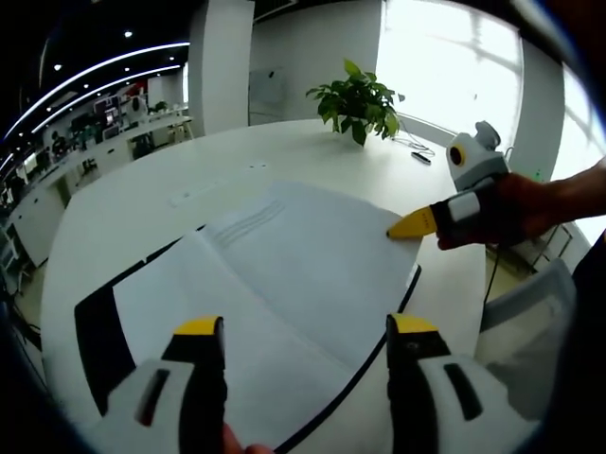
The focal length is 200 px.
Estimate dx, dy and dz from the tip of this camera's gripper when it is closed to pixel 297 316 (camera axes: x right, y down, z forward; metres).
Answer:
(-0.012, 0.038, 0.084)

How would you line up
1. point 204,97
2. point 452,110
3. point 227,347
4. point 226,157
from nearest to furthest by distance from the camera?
point 227,347
point 226,157
point 452,110
point 204,97

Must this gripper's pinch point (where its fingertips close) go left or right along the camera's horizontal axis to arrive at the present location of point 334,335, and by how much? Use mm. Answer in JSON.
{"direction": "right", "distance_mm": 27}

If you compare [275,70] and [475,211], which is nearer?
[475,211]

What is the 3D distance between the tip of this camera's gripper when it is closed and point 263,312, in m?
0.10

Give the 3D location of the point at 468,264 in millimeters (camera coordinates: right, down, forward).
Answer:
(310, 71, 282)

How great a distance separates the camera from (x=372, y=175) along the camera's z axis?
1.773ft

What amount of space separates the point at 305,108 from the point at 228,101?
3.634 feet

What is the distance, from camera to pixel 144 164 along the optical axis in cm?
56.9

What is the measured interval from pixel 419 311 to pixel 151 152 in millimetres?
4770

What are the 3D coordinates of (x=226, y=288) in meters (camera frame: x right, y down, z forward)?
(-0.095, 0.075, 0.220)

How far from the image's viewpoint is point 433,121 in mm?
1676

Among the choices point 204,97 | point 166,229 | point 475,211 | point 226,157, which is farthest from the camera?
point 204,97

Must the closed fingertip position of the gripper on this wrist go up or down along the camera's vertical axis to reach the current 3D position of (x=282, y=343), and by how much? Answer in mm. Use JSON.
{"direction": "down", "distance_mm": 58}

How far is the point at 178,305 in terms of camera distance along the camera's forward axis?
7.62 inches

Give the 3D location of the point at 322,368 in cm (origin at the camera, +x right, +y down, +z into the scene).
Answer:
(1.6, 13.5, 15.6)

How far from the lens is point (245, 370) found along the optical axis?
5.87 inches

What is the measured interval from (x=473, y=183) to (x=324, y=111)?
74.3 cm

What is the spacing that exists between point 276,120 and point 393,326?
3.42m

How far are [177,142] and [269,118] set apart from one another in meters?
2.21

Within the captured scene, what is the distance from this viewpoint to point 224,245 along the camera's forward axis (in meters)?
0.27

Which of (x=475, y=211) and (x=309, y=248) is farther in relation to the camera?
(x=309, y=248)

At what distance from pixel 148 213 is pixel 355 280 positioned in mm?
426

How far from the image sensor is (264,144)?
2.349 ft

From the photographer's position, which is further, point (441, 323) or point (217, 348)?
point (441, 323)

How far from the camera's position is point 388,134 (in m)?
0.78

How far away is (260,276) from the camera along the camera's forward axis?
0.780 feet
